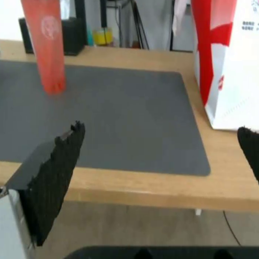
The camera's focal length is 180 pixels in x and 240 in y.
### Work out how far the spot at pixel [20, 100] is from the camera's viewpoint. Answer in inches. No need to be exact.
Approx. 19 inches.

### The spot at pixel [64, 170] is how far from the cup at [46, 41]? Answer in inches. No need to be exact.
Approx. 15 inches.

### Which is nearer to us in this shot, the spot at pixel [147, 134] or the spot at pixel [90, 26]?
The spot at pixel [147, 134].

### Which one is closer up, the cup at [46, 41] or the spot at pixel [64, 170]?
The spot at pixel [64, 170].

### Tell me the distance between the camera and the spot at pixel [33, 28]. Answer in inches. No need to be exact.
Approx. 16 inches.

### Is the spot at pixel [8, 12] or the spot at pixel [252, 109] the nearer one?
The spot at pixel [252, 109].

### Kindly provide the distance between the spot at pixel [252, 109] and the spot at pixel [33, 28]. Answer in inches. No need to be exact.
Approx. 19 inches.

